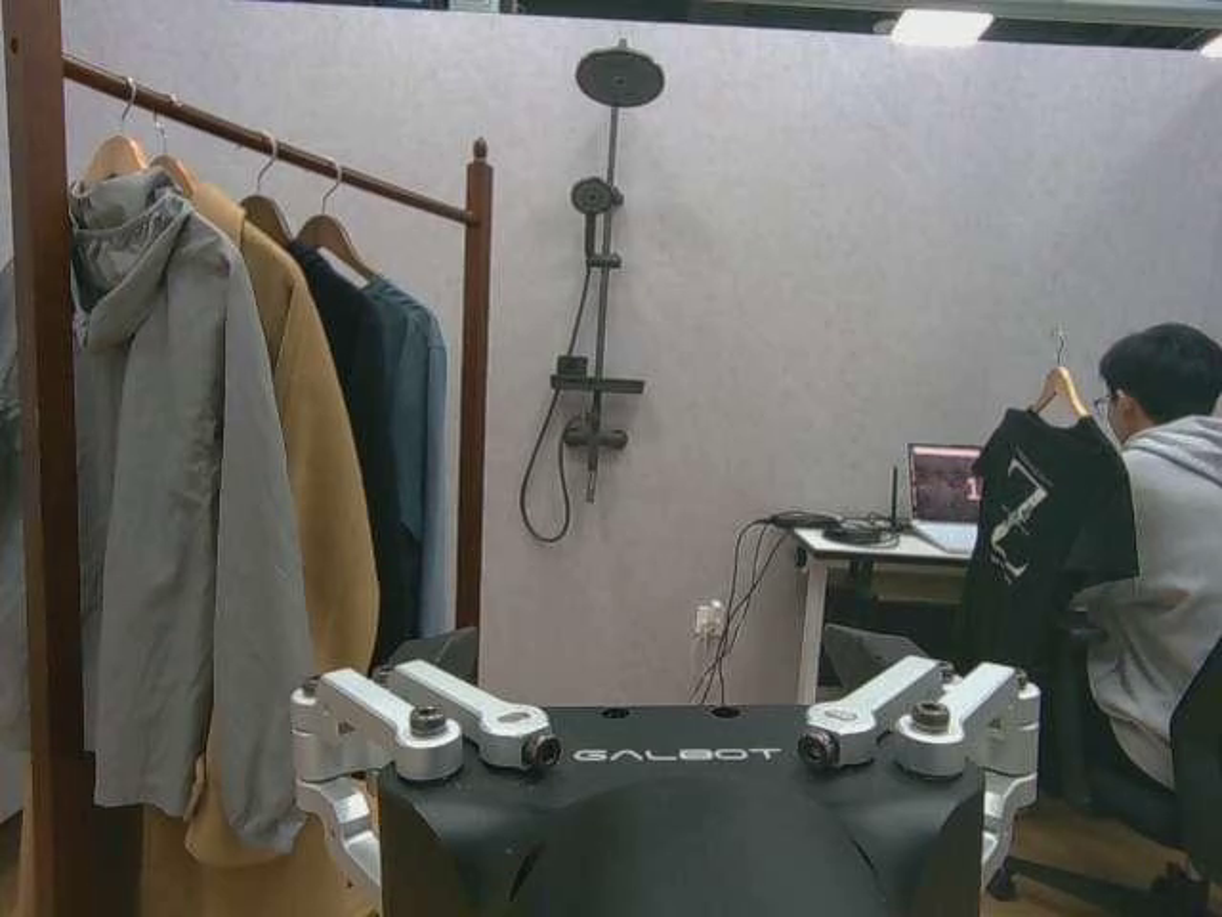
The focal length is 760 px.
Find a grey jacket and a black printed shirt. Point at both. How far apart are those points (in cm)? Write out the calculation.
Grey jacket: pixel (182, 480), depth ≈ 78.0 cm
Black printed shirt: pixel (1049, 512), depth ≈ 137.3 cm
Gap in the image plane ≈ 125.0 cm
Depth gap = 137.3 - 78.0 = 59.3 cm
Total distance = sqrt(gap in the image plane^2 + depth gap^2) = sqrt(125.0^2 + 59.3^2) = 138.4 cm
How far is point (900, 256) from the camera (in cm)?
229.0
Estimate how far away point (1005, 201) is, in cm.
226.9
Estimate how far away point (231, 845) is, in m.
0.76
